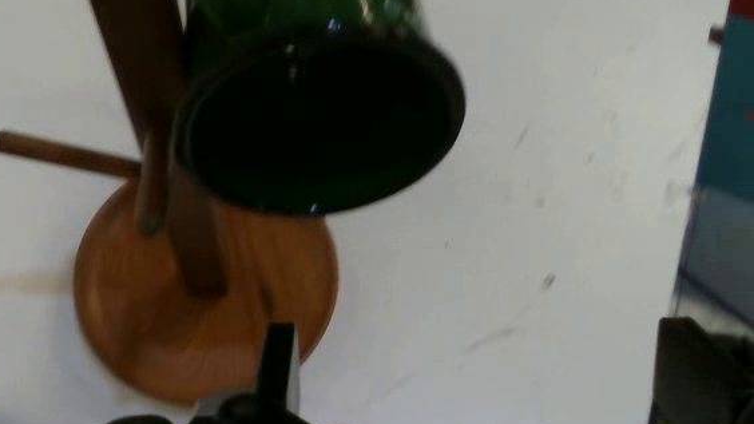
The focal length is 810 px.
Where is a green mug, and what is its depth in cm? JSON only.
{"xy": [321, 106], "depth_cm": 27.4}
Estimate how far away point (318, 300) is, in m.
0.46
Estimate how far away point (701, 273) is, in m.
1.20
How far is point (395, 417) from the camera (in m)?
0.44
